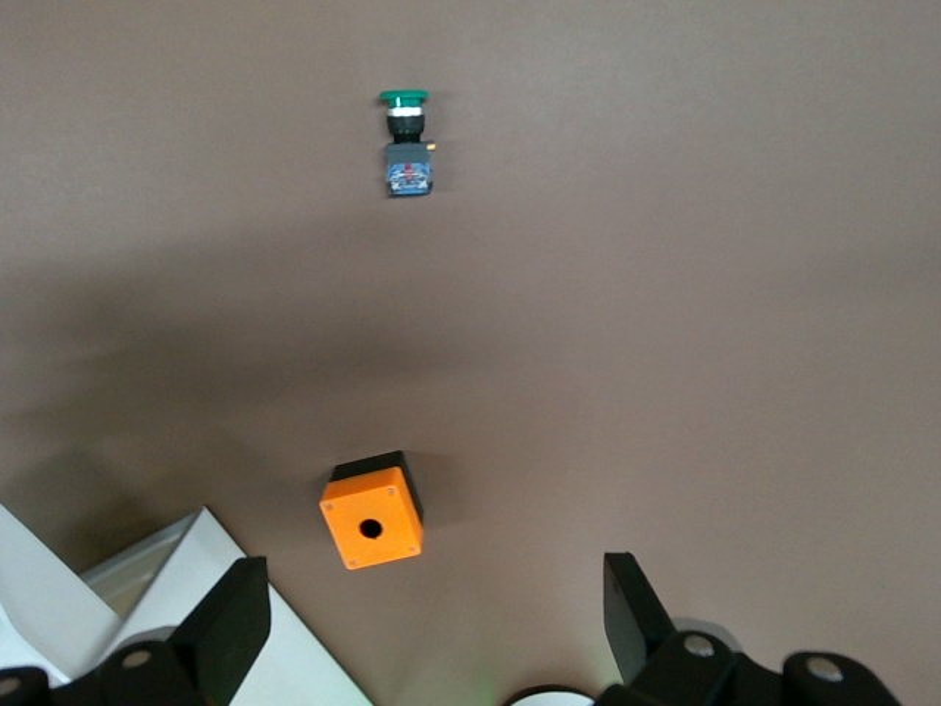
sensor-to-cabinet distance	457 millimeters.
direct distance the cabinet at pixel column 149, row 590–the green-capped switch at pixel column 405, row 140	416 millimeters.
the orange box grip opening	85 millimeters.
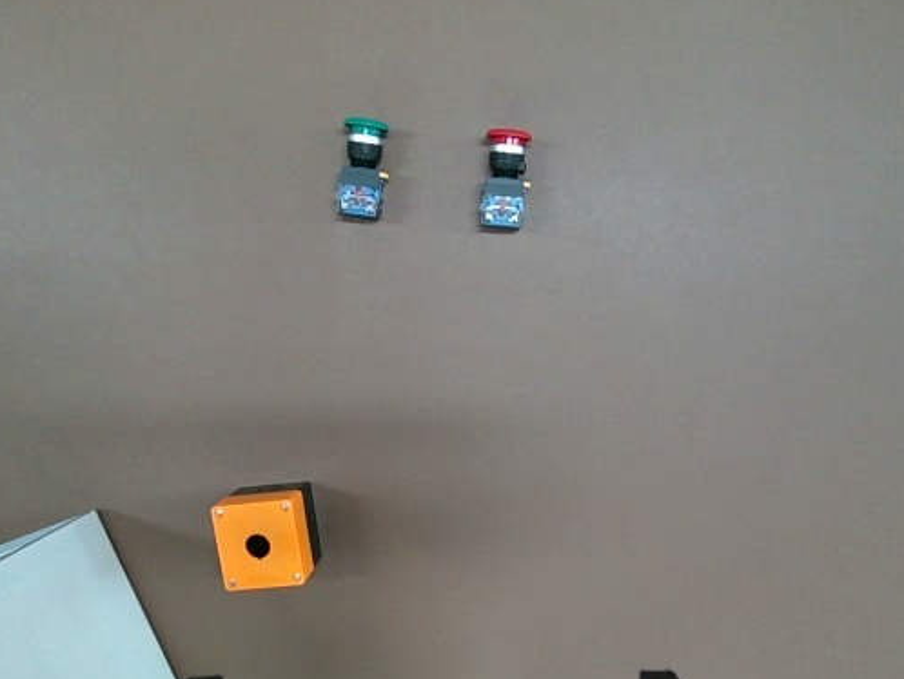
sensor-to-orange box distance	603 millimeters.
direct distance the green-capped switch at pixel column 365, row 167–the orange box at pixel column 267, row 534	323 millimeters.
